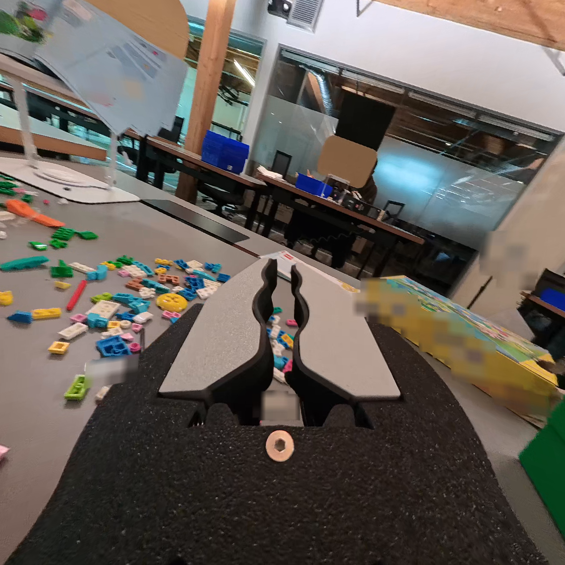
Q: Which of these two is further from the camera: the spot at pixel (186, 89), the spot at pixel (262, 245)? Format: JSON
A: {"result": "spot at pixel (186, 89)"}
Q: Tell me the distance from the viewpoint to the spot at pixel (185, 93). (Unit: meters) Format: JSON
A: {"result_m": 3.68}
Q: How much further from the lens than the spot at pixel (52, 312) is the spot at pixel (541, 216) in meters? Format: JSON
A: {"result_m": 2.85}
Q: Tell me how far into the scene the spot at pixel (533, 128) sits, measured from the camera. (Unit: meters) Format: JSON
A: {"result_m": 2.86}
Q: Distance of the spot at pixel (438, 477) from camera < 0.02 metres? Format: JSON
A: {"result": false}
